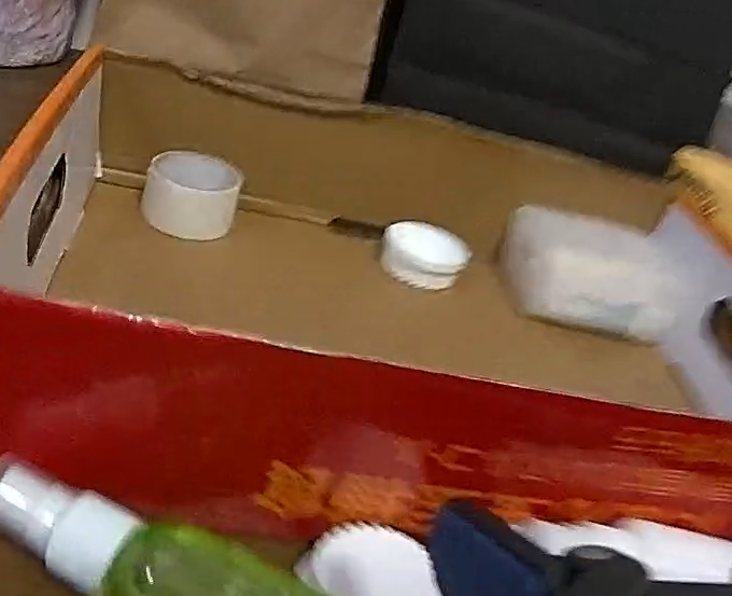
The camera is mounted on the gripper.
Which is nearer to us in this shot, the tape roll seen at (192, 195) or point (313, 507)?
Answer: point (313, 507)
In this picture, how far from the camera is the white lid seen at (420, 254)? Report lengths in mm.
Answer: 391mm
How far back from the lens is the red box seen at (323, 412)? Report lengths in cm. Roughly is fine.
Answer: 20cm
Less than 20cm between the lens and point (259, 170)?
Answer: no
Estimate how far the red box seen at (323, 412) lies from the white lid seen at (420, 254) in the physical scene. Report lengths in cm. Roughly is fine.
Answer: 20cm
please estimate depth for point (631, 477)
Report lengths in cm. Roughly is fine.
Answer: 23cm
